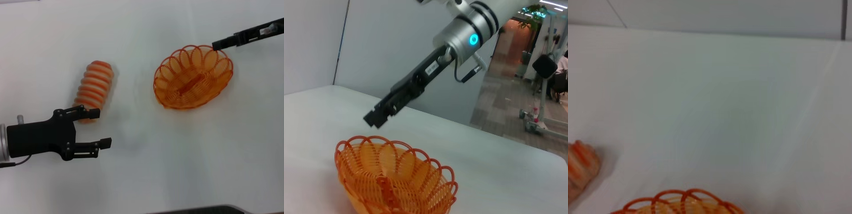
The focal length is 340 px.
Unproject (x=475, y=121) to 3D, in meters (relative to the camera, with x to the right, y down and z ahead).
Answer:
(0.515, 0.145, 3.533)

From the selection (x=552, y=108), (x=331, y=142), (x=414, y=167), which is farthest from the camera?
(x=552, y=108)

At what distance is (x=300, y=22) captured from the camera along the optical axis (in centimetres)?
64.5

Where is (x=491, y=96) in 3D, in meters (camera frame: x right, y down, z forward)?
(0.944, -0.153, 4.942)

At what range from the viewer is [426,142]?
24.39 inches

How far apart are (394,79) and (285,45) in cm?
29.7

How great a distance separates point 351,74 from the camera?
855 millimetres

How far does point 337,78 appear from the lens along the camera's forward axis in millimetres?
855

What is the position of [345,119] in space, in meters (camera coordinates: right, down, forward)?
(-0.147, 0.024, 0.625)

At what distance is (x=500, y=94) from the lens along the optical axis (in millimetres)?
5217

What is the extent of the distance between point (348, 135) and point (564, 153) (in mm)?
3053

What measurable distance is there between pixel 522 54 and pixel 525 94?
1037 mm

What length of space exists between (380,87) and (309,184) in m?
0.50

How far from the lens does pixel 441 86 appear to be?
2.882 ft

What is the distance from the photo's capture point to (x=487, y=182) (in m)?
0.52

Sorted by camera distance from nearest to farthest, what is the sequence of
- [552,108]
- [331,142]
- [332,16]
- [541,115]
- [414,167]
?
[414,167] → [331,142] → [332,16] → [541,115] → [552,108]

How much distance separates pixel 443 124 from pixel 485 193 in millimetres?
293

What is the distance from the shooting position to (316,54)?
733 mm

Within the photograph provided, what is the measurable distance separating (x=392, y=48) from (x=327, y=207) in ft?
1.79

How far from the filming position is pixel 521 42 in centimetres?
635.5

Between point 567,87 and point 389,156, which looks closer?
point 389,156

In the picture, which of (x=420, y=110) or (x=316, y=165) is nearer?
(x=316, y=165)
